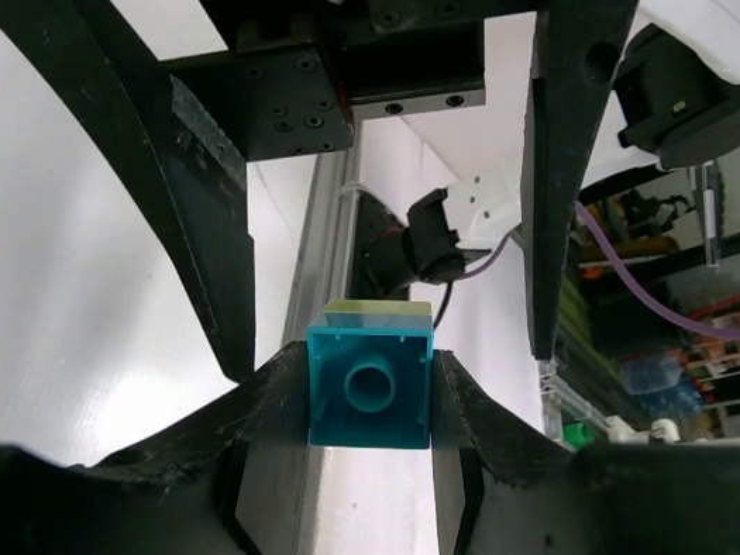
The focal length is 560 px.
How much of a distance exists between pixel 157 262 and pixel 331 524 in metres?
0.27

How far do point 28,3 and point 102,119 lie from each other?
2.6cm

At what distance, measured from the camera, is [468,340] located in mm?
802

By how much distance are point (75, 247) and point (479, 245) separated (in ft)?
1.15

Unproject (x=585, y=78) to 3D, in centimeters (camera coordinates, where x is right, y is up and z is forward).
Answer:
(4.7, 4.4, 12.0)

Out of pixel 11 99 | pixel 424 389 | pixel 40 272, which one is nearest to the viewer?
pixel 424 389

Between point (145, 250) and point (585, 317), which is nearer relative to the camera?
point (145, 250)

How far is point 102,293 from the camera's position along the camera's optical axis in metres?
0.40

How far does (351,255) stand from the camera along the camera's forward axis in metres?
0.63

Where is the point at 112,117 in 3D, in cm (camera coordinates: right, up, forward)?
(-6.0, 3.7, 13.1)

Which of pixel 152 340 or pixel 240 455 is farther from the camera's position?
pixel 152 340

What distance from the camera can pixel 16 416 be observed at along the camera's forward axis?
0.33 metres

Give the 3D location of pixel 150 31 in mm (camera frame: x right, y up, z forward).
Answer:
(-200, 224, 517)

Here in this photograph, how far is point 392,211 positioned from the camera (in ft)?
2.38

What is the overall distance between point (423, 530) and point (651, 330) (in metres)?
3.99

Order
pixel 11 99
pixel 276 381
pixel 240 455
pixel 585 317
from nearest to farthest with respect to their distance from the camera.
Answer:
pixel 240 455, pixel 276 381, pixel 11 99, pixel 585 317

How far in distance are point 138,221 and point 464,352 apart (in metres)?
0.48

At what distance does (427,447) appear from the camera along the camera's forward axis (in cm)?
14.2

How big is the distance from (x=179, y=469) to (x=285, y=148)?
141 mm

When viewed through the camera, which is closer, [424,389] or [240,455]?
[240,455]

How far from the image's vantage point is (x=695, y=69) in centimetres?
36.1

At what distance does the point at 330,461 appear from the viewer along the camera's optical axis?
0.51 m

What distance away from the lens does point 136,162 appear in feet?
0.45
